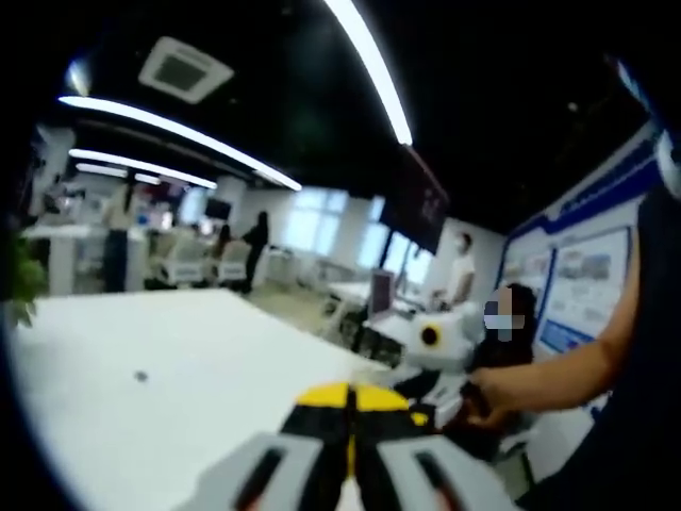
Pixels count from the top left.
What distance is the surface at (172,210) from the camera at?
Approximately 229.7 cm.
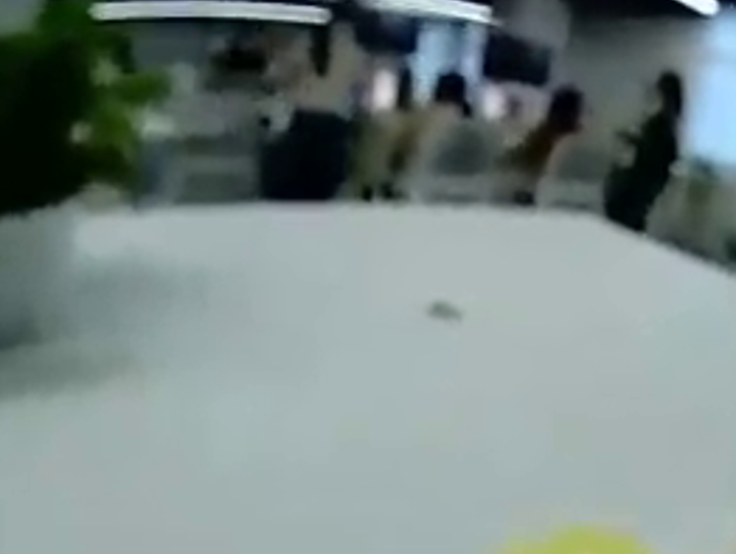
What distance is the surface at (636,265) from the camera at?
Approximately 94.8 cm.
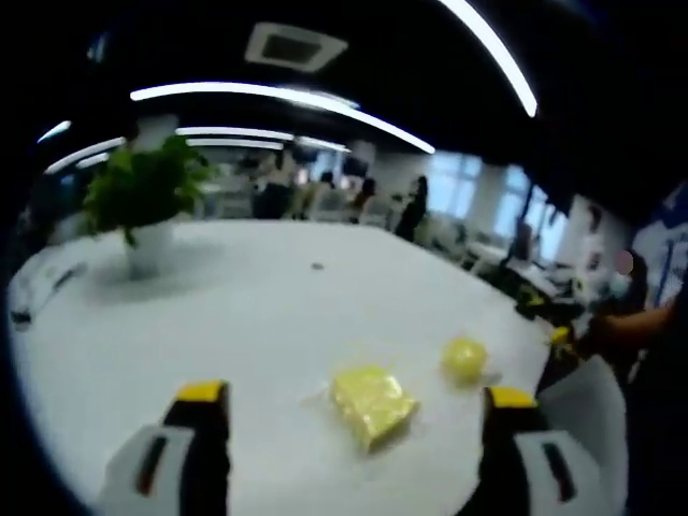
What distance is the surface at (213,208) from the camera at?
Approximately 240.7 cm.
